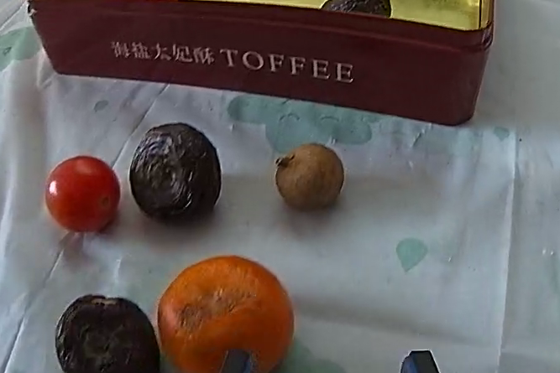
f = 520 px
> To make the orange at [224, 319] bump the tomato at [81, 194] by a sideways shove, should the shove go rightward or leftward, as the camera sees it?
leftward
> Turn the image a quarter turn counterclockwise. Which of the tomato at [81, 194] or the orange at [224, 319] would then be further right?
the orange
> If you cut the photo in half but wanted to keep the tomato at [81, 194], which half would you keep, left or right?
left
